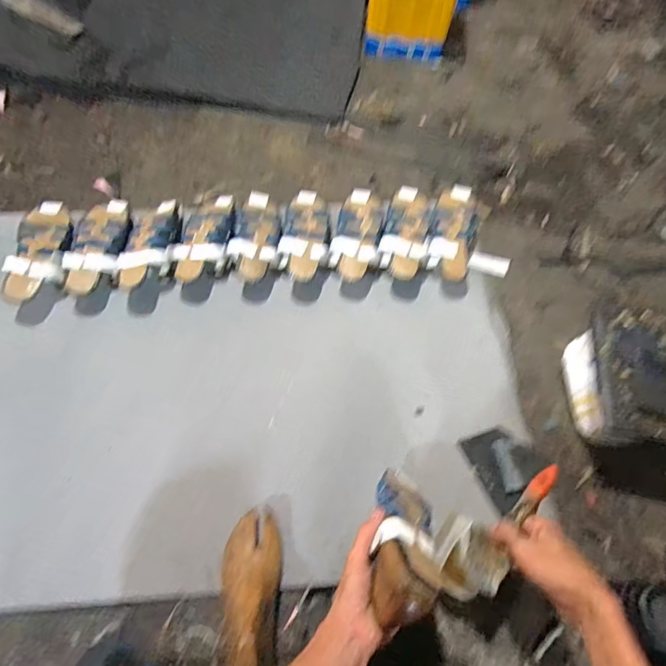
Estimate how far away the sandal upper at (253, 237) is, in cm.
85.8
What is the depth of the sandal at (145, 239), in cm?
82.6
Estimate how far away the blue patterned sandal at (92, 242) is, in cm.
81.4
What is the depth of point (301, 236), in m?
0.843
